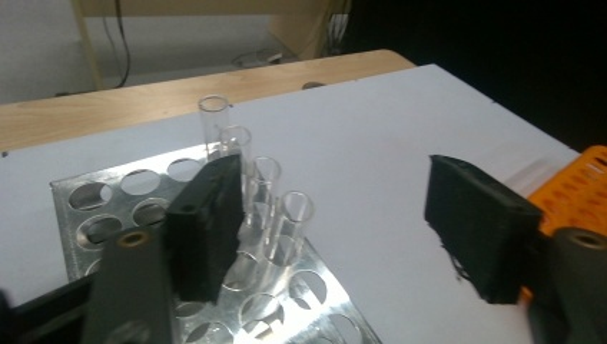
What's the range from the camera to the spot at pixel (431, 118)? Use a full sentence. The spot at pixel (431, 118) lies at roughly 41.9 centimetres from the camera.
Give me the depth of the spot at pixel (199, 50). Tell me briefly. The spot at pixel (199, 50) sits 181.9 centimetres from the camera.
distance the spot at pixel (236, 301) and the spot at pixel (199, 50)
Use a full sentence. The vector from the spot at pixel (236, 301) to the spot at pixel (199, 50) has a length of 194.3 centimetres.
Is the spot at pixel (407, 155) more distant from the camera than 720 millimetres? no
